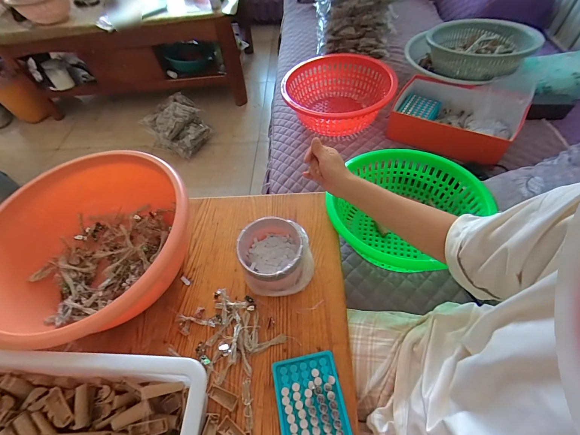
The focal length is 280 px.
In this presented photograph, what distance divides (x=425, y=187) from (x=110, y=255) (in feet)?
2.413

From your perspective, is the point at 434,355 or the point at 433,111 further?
the point at 433,111

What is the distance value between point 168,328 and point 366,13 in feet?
3.870

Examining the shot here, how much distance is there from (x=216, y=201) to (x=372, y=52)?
924mm

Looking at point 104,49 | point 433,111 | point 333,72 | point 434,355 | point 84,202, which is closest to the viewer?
point 434,355

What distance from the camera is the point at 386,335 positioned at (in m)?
0.484

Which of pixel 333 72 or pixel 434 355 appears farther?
pixel 333 72

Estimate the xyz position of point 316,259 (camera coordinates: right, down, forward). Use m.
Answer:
(0.053, 0.083, 0.564)

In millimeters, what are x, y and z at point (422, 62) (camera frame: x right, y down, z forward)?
(466, -546, 998)

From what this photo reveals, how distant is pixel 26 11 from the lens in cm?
153.4

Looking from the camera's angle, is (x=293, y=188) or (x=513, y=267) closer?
(x=513, y=267)

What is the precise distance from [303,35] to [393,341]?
4.396 ft

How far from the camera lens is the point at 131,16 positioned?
1604 mm

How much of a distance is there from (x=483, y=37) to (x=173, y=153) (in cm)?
139.4

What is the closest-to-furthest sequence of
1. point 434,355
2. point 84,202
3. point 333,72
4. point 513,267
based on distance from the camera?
point 513,267 → point 434,355 → point 84,202 → point 333,72

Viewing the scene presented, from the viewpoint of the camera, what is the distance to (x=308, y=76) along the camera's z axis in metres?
0.946

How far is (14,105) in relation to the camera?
1.720 meters

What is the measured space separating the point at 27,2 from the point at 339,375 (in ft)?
7.421

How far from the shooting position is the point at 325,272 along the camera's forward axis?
538mm

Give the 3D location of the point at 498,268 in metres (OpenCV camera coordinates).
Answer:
(0.241, 0.059, 0.328)

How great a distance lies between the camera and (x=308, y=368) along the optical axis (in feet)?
1.444

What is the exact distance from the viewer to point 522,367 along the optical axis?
0.247 m

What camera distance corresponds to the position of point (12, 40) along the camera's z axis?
4.645ft
